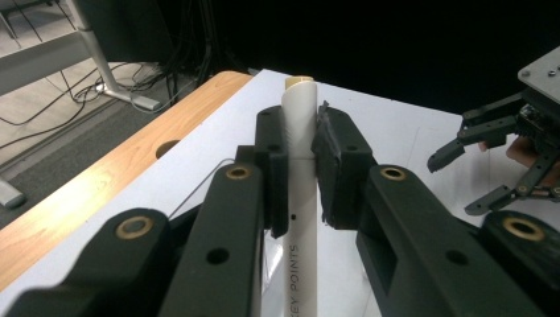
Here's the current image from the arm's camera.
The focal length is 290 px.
Measured from the camera, the white pen at (299,164) is 10.2cm away.
distance from the point at (378,169) to the white pen at (299,164) is roughly 3.0cm
The range from the camera to the point at (338,177) is 8.4cm.
The distance between the lens and the point at (52,122) is 150.8cm.
In the real scene, the point at (134,139) and the point at (431,45) are separated by 104.9cm, point to point.
The picture puts the point at (134,139) at a depth of 44.9cm.
Looking at the point at (395,296) and the point at (431,45), the one further back is the point at (431,45).
Between the point at (456,167) and the point at (378,169), the greater distance from the camera belongs to the point at (456,167).
